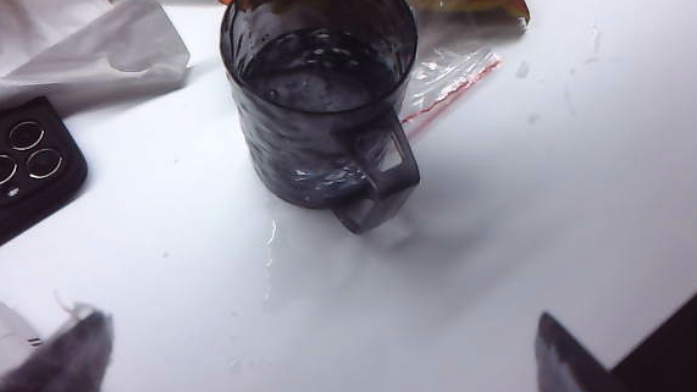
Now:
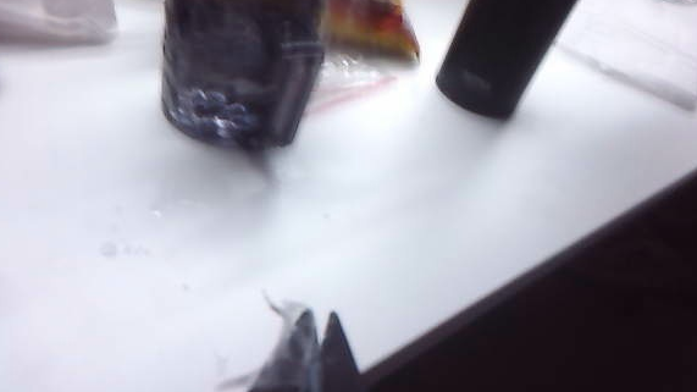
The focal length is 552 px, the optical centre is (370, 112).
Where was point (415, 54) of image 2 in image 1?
[524, 19]
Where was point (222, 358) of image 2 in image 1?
out of view
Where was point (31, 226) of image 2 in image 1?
[159, 348]
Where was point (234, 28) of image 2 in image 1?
[315, 144]
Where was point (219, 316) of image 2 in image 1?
out of view
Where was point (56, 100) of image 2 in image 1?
[151, 177]
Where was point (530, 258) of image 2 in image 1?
[663, 305]
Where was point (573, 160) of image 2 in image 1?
out of view
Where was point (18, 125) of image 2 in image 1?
[122, 219]
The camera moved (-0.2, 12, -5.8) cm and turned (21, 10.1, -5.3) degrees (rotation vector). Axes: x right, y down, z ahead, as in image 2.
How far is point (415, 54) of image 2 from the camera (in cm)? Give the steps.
Same point in image 1: (524, 19)
Lens distortion: small
With the camera's turn undone = (524, 19) rotated by (-21, -10.1, 5.3) degrees = (421, 234)
Disparity in y = 234 - 54 = 180 px
Pixels from centre = 234 - 112 = 122 px
Depth = (focal length * move down - pixels from centre * move ahead) / disparity = (552 * 12 - 122 * (-5.8)) / 180 = (6624 - (-707.6)) / 180 = 7331.6 / 180 = 40.7 cm
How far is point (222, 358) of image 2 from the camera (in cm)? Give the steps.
Same point in image 1: out of view, so can't triangulate
Depth: about 20.7 cm
